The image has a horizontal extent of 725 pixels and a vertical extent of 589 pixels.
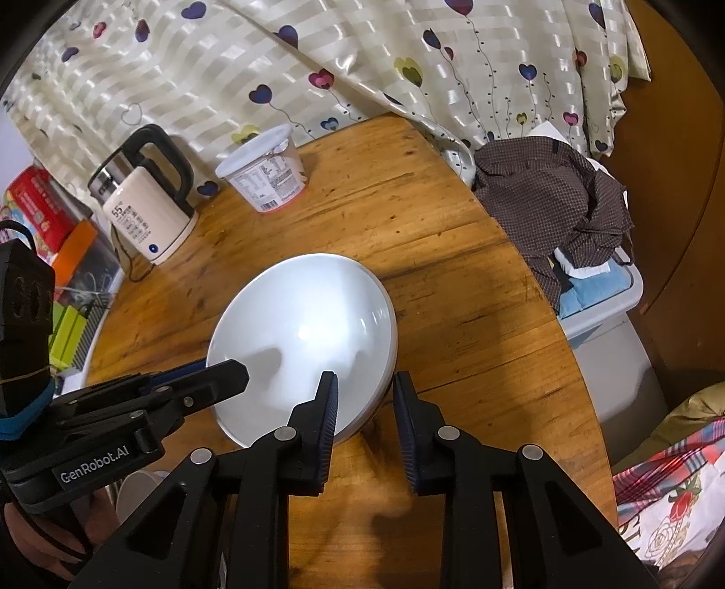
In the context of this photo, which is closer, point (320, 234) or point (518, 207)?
point (320, 234)

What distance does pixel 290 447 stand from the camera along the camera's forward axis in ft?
0.236

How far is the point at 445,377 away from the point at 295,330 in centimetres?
9.9

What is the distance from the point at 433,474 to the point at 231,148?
0.624 m

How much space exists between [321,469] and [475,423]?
102mm

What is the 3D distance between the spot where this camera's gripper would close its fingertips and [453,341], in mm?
72

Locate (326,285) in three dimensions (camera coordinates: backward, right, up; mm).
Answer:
(-167, -22, 14)

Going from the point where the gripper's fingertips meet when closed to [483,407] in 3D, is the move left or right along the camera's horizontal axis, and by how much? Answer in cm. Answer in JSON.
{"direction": "right", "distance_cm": 6.8}

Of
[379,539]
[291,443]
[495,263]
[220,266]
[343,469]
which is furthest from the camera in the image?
[220,266]

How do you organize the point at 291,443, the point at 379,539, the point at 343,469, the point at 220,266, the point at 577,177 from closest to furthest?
the point at 291,443
the point at 379,539
the point at 343,469
the point at 220,266
the point at 577,177

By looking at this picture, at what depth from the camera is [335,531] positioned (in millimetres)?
127

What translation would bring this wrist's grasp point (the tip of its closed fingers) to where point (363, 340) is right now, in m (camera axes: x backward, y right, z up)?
(-0.028, 0.000, 0.018)

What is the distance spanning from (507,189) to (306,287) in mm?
506

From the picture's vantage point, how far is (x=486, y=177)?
504mm

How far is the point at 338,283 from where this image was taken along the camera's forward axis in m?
0.163

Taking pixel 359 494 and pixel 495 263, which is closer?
pixel 359 494

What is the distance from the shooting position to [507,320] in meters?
0.162

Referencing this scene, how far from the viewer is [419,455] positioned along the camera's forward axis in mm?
72

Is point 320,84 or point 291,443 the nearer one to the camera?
point 291,443

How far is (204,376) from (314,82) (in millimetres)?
562

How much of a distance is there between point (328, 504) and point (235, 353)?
0.365ft

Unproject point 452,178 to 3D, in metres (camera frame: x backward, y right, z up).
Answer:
(-0.260, 0.096, 0.136)

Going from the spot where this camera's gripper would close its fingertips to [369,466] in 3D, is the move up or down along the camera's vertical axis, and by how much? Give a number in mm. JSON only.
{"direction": "down", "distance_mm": 57}

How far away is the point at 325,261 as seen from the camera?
16.1 centimetres

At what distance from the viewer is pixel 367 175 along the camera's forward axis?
1.038 ft

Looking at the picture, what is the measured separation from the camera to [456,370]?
15.9cm

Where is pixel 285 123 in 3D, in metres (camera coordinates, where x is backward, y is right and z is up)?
(-0.477, -0.161, 0.389)
